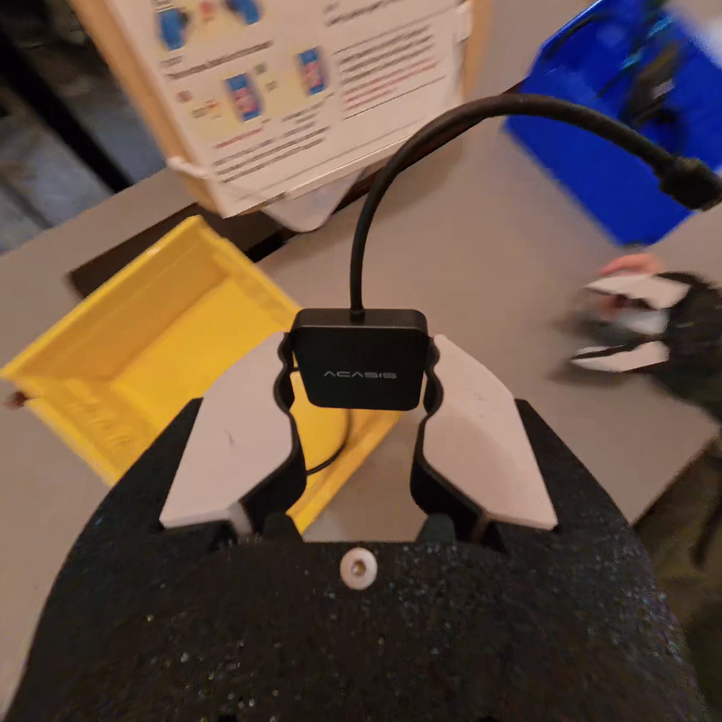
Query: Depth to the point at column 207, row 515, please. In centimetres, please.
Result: Maybe 6 centimetres.
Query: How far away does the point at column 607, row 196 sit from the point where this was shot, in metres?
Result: Maybe 0.43 metres.
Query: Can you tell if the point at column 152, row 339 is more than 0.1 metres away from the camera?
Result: Yep.
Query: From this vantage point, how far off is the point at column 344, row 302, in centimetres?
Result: Somewhere near 41 centimetres.
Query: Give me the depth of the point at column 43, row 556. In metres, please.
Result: Around 0.32 metres.
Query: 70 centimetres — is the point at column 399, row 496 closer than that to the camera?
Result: Yep.
